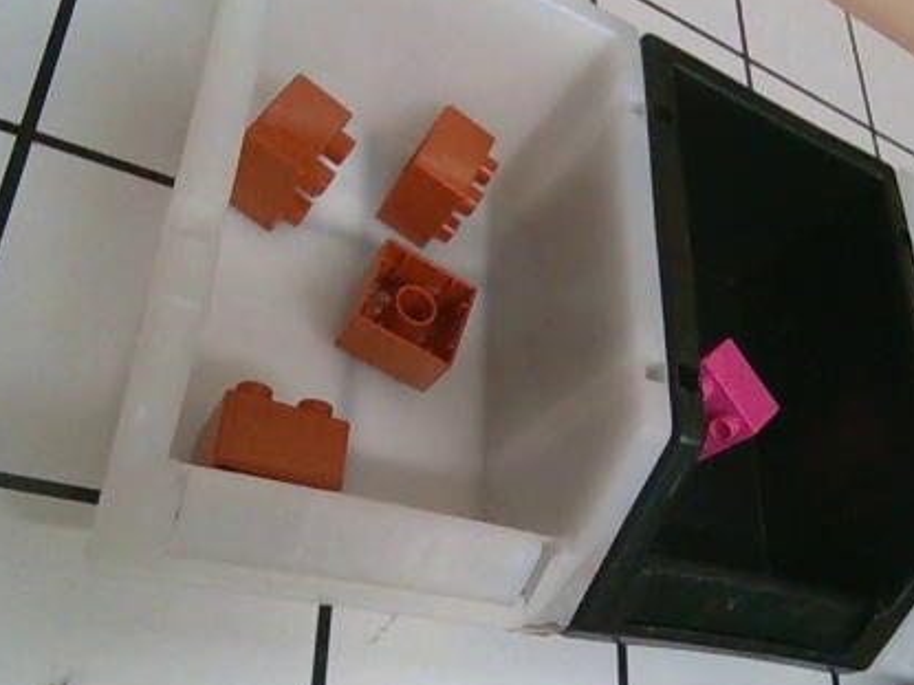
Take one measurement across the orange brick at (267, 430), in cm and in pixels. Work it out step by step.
Real span: about 3.3 cm
Edges: (209, 419), (346, 446)
Apparent span = sqrt((346 - 209)^2 + (446 - 419)^2) = 140 px
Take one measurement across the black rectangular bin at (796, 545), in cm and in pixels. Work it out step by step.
Real span: about 18.1 cm
Edges: (760, 652), (826, 134)
Apparent span = sqrt((826 - 760)^2 + (652 - 134)^2) = 522 px
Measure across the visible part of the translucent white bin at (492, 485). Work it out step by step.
Real span: about 12.1 cm
Edges: (167, 214), (662, 331)
Apparent span = sqrt((662 - 167)^2 + (331 - 214)^2) = 509 px
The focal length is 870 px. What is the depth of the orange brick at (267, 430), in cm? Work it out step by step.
Distance = focal length * real span / apparent span = 870 * 3.3 / 140 = 20.5 cm
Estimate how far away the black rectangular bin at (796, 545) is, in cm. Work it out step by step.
Distance = focal length * real span / apparent span = 870 * 18.1 / 522 = 30.2 cm
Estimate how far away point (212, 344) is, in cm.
24.3
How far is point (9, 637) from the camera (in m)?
0.20
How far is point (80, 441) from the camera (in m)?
0.22
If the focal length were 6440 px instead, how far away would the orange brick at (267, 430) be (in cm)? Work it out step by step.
Distance = focal length * real span / apparent span = 6440 * 3.3 / 140 = 151.8 cm
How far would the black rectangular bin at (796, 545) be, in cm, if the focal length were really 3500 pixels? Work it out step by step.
Distance = focal length * real span / apparent span = 3500 * 18.1 / 522 = 121.4 cm
